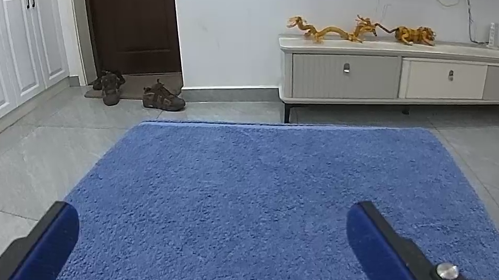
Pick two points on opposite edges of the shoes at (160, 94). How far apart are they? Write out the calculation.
Actual size ≈ 25.3 cm
Opposite edges: (143, 92), (183, 98)
Size in the image = √((183 − 143)² + (98 − 92)²) = 40 px
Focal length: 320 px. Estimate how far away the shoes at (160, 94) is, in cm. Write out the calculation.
Distance from the camera = focal length × actual size ÷ size in the image = 320 × 25.3 ÷ 40 = 202.4 cm
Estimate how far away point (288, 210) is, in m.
0.384
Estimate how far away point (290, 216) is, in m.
0.373
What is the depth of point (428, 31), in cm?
144.7
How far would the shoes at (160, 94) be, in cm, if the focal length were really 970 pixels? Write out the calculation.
Distance from the camera = focal length × actual size ÷ size in the image = 970 × 25.3 ÷ 40 = 613.5 cm
